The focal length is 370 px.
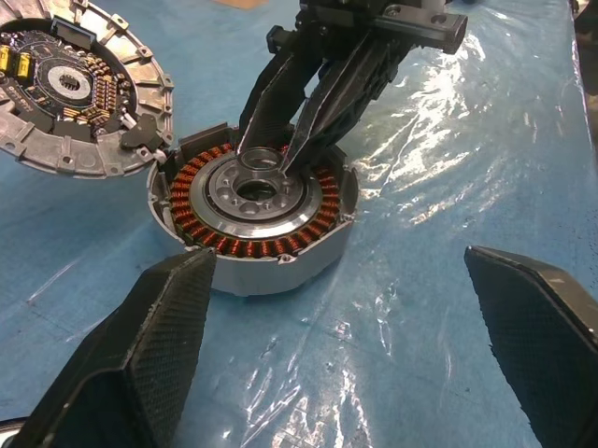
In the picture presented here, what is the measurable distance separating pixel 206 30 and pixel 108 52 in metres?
0.196

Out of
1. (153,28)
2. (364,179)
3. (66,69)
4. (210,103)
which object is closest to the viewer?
(66,69)

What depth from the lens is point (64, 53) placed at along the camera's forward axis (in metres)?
0.156

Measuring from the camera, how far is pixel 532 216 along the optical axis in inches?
8.23

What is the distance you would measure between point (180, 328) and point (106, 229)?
118 mm

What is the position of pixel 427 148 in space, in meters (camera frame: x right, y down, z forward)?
(0.084, -0.051, 0.242)

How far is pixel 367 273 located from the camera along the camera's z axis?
0.167 m

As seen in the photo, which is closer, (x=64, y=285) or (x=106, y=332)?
(x=106, y=332)

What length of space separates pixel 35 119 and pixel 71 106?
0.054 feet

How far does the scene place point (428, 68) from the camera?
32.8 cm

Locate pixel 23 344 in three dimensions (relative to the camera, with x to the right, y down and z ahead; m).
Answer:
(-0.102, 0.044, 0.134)

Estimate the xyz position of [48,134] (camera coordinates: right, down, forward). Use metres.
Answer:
(-0.095, -0.034, 0.136)

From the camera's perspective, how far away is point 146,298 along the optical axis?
0.071 metres

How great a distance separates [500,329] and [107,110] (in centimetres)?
17.0

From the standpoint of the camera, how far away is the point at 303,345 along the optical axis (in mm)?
141

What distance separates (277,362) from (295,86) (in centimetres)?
12.4

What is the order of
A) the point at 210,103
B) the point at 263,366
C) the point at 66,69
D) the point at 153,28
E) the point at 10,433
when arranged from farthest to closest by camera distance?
1. the point at 153,28
2. the point at 210,103
3. the point at 66,69
4. the point at 263,366
5. the point at 10,433

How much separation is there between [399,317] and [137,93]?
0.156 m

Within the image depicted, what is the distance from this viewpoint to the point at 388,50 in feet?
0.505

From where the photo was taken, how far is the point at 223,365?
13.4 cm

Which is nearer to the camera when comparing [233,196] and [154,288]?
[154,288]

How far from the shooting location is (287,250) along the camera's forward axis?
145mm

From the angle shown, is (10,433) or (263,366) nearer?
(10,433)
